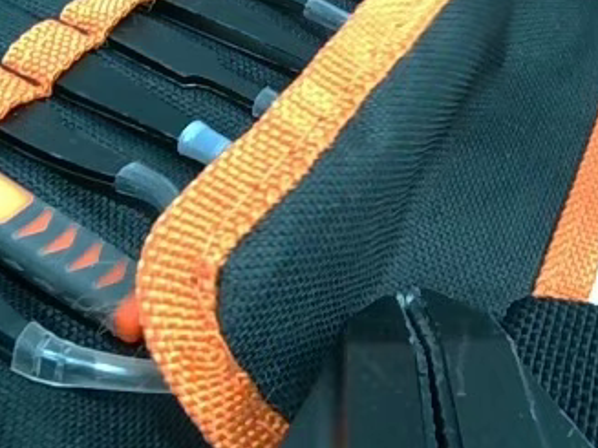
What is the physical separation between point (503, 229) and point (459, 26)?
0.135ft

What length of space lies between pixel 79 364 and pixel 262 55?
6.8 centimetres

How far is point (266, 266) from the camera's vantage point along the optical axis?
0.093m

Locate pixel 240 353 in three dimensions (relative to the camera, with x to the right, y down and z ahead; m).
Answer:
(-0.007, 0.016, 0.087)

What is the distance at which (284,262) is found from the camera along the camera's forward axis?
0.094 metres

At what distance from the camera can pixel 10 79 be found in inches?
4.85

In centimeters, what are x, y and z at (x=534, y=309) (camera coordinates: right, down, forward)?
(3.3, 1.2, 9.9)

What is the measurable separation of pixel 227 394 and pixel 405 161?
1.89 inches

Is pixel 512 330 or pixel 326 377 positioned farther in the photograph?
pixel 512 330

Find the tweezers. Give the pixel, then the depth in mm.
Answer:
(194, 63), 129 mm

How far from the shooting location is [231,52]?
134 mm

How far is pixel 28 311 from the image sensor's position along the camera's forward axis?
97 mm

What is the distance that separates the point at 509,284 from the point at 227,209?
0.044m

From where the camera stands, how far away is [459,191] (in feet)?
0.385

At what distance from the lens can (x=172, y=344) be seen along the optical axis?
8.5 centimetres

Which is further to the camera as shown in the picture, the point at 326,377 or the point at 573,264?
the point at 573,264

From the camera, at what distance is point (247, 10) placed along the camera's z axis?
14.3 cm

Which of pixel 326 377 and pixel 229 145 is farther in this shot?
pixel 229 145
